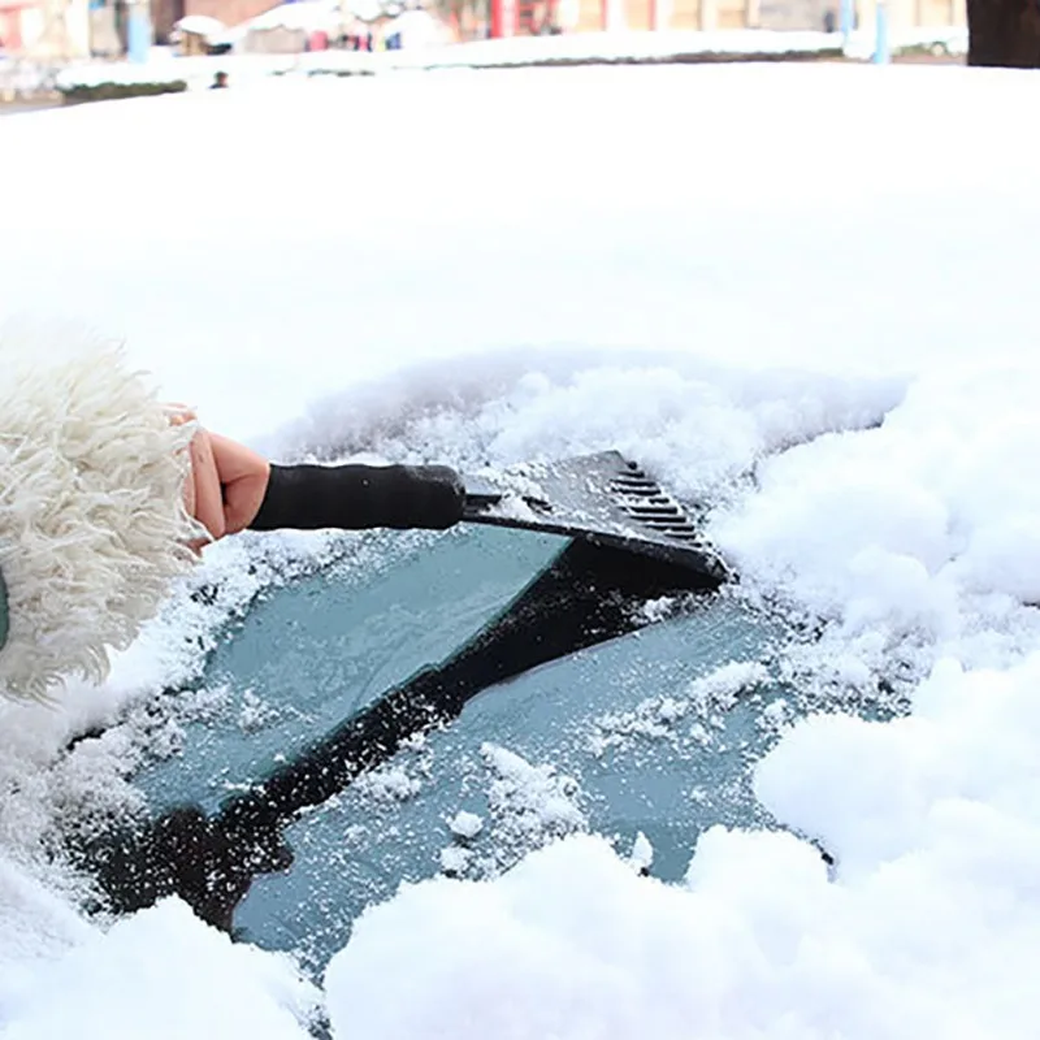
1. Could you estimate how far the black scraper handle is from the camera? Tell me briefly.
Depth: 119.7 cm.
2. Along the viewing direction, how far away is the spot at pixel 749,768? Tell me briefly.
Estimated at 114.7 cm.
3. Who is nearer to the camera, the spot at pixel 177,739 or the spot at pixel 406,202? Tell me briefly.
The nearer one is the spot at pixel 177,739.
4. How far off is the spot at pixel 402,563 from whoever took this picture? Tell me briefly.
Roughly 134.9 cm from the viewpoint.
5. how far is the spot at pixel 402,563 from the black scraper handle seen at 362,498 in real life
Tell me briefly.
I'd say 15.7 cm.
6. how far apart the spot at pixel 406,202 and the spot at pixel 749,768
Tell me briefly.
roughly 71.5 cm
